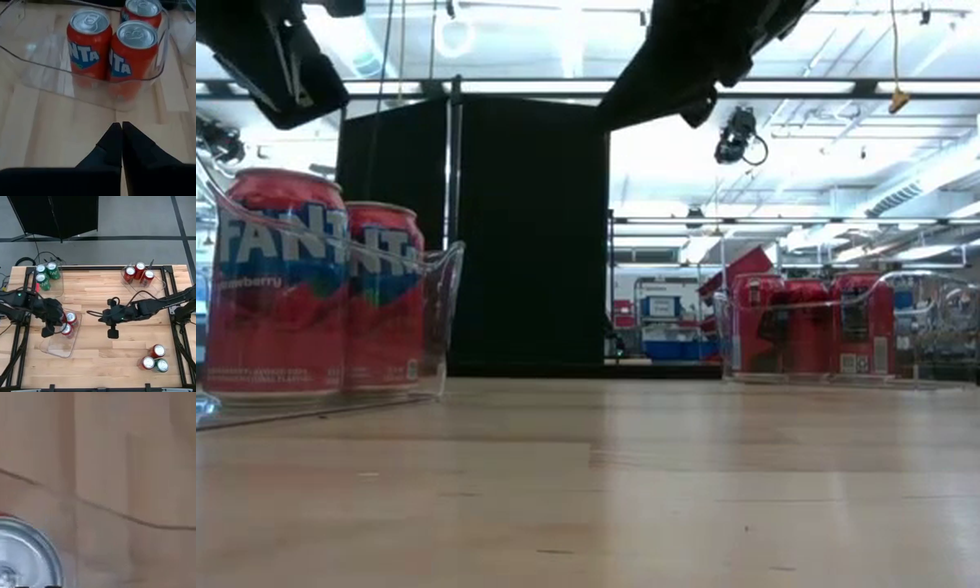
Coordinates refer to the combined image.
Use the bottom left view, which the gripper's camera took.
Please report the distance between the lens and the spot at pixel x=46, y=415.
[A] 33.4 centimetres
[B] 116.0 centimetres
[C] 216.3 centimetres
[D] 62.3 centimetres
A

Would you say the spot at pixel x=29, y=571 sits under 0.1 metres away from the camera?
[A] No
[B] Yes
A

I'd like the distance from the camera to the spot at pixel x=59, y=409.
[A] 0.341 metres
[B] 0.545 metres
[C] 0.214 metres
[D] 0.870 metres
A

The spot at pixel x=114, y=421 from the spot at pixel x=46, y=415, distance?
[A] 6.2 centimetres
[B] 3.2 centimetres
A

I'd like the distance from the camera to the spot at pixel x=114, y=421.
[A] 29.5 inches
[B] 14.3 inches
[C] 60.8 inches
B

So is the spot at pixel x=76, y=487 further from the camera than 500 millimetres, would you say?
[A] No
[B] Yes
A

